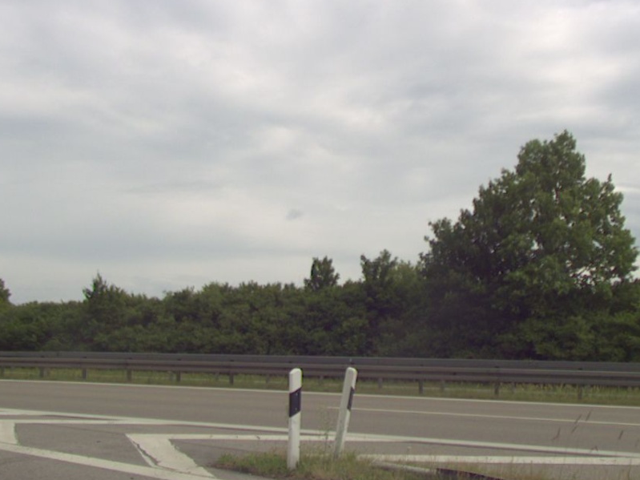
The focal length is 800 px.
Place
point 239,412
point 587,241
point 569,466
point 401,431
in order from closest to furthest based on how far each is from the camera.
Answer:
point 569,466 < point 401,431 < point 239,412 < point 587,241

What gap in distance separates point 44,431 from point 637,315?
101 ft

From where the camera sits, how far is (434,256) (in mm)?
44732

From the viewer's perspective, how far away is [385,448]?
10.0 meters

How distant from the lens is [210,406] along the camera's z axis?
53.5ft

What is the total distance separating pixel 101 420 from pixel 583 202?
1264 inches

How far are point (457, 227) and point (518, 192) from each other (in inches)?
132

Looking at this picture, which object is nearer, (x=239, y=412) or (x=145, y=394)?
(x=239, y=412)

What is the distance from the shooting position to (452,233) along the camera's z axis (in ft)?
137

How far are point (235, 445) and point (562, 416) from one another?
7210mm

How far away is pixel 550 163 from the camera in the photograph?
40657 mm

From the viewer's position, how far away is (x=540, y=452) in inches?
380

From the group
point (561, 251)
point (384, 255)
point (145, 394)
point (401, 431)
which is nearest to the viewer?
point (401, 431)

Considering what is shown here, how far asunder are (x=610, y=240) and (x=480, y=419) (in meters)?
28.6

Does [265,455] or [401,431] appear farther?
[401,431]

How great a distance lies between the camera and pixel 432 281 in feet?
133

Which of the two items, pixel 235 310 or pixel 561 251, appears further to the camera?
pixel 235 310

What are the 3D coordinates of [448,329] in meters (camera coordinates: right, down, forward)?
(6.84, 4.62, 42.17)

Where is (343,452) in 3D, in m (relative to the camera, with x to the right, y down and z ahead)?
(0.28, 2.49, 9.44)

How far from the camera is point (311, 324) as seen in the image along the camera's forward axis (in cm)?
4525

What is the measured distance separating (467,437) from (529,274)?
28.3 metres

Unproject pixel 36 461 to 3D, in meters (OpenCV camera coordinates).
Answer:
(-3.28, 2.47, 9.00)

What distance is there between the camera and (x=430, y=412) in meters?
15.4
